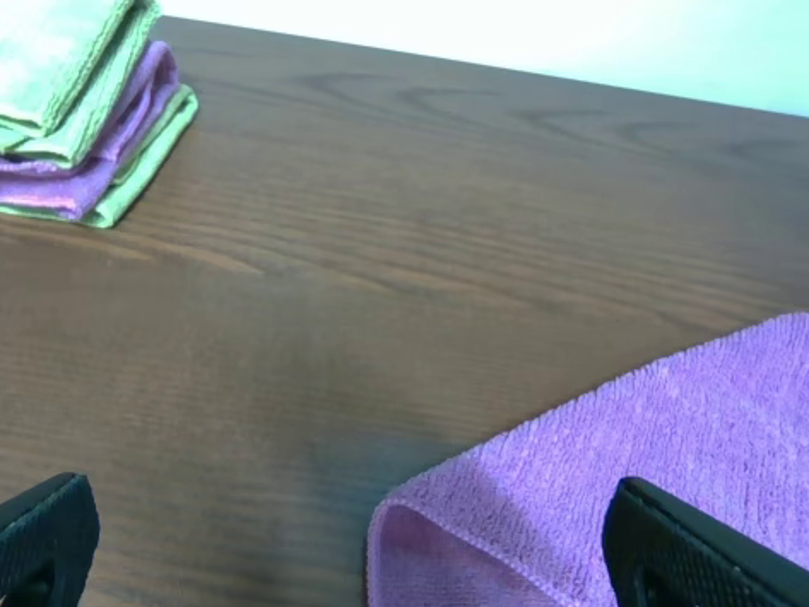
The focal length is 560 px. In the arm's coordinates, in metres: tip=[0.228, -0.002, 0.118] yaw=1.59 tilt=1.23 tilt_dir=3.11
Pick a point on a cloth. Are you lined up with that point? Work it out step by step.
Cloth: pixel (746, 421)
Going straight down, the gripper lands: below the image
Offset right in the image: about 0.224 m
Offset up in the image: about 0.113 m
Image right, in the arm's axes = (cos(yaw), sin(yaw)) = (cos(1.59), sin(1.59)) = (-0.019, 1.000)
Image up, in the arm's axes = (-sin(yaw), cos(yaw)) = (-1.000, -0.019)
Move = offset right * image right + offset up * image up = 0.224 * (-0.019, 1.000) + 0.113 * (-1.000, -0.019) = (-0.117, 0.222) m
Goal = tip + move = (0.228, -0.002) + (-0.117, 0.222) = (0.111, 0.220) m
Length of the move = sqrt((-0.117)^2 + 0.222^2) = 0.251 m
Lined up (within 0.02 m)? 0.251 >= 0.02, so no
